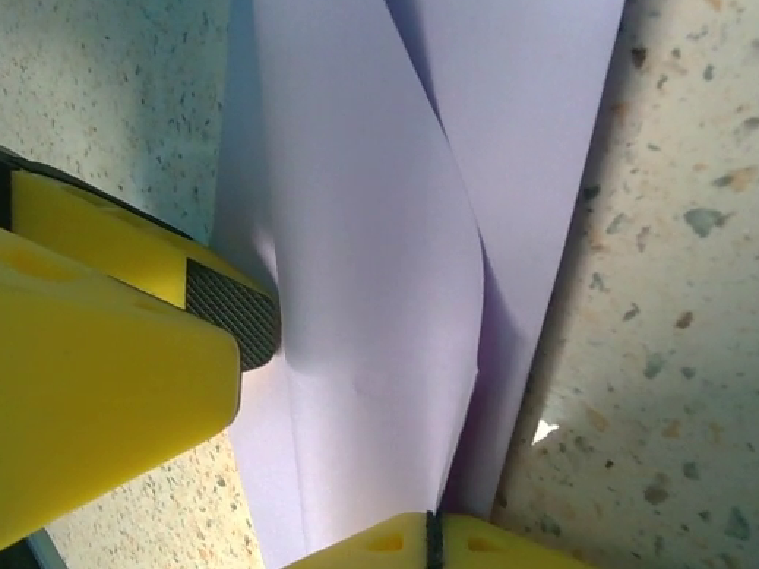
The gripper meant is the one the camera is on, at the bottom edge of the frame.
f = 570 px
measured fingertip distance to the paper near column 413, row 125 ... 68 millimeters
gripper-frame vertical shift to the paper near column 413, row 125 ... 61 millimeters up
